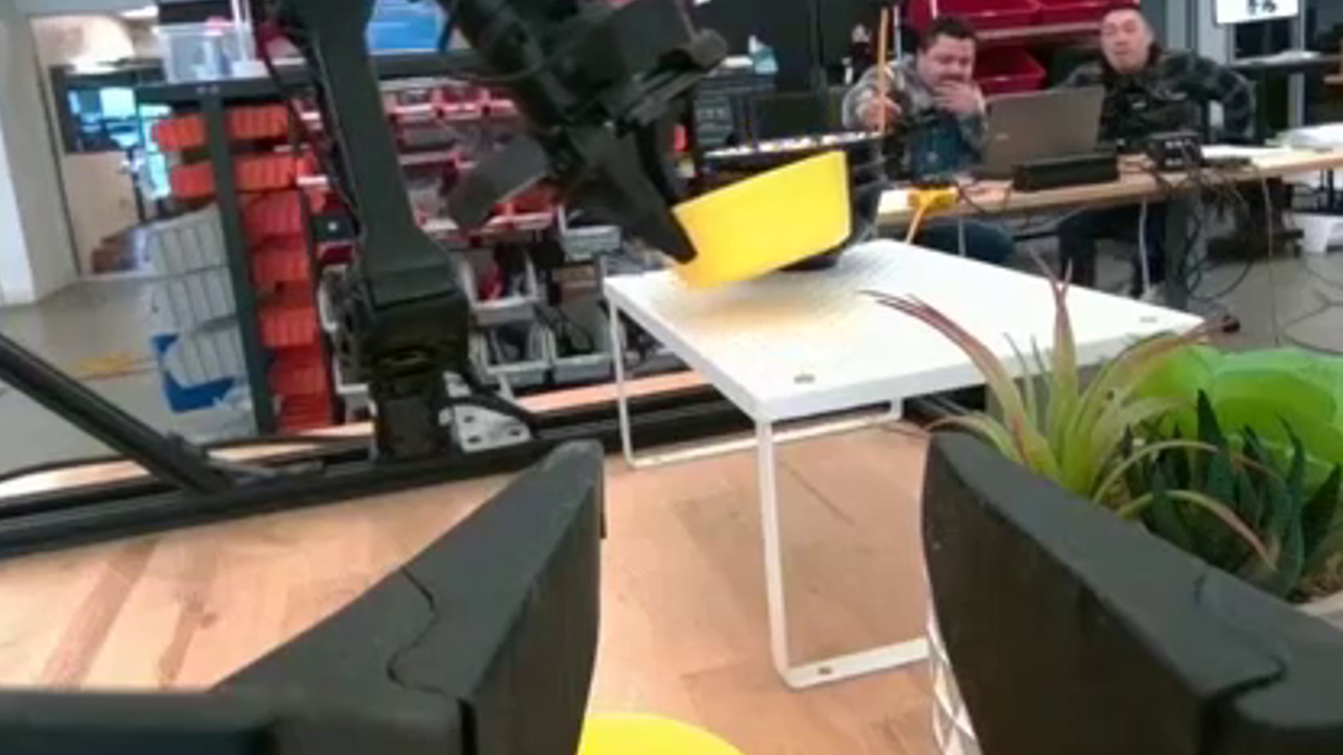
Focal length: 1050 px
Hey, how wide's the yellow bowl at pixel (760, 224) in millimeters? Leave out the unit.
48
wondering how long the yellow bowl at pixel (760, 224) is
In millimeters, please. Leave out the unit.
84
